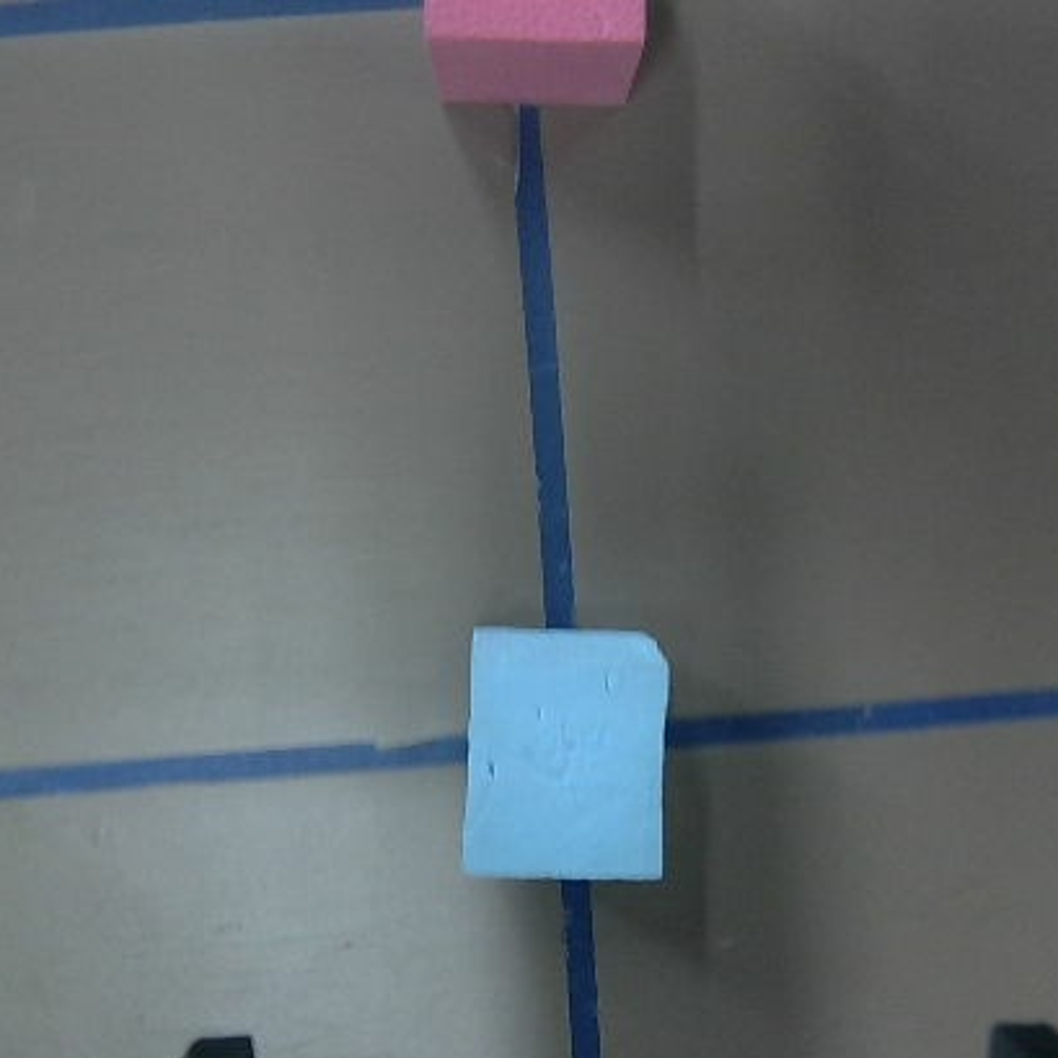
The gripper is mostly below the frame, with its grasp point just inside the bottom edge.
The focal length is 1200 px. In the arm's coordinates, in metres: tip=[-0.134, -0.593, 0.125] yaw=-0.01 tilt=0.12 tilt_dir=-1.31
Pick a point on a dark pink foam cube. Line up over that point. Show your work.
Dark pink foam cube: pixel (500, 50)
Going straight down, the gripper lands at: (548, 683)
Error right in the image ≈ -0.009 m
Error up in the image ≈ 0.170 m
Image right, in the arm's axes = (cos(yaw), sin(yaw)) = (cos(-0.01), sin(-0.01)) = (1.000, -0.010)
Image up, in the arm's axes = (-sin(yaw), cos(yaw)) = (0.010, 1.000)
Move = error right · image right + error up · image up = -0.009 · (1.000, -0.010) + 0.170 · (0.010, 1.000) = (-0.007, 0.170) m
New position = tip + move = (-0.134, -0.593) + (-0.007, 0.170) = (-0.141, -0.423) m
Length of the move = √((-0.007)² + 0.170²) = 0.170 m
Lined up before moving (within 0.02 m)? 0.170 ≥ 0.02, so no
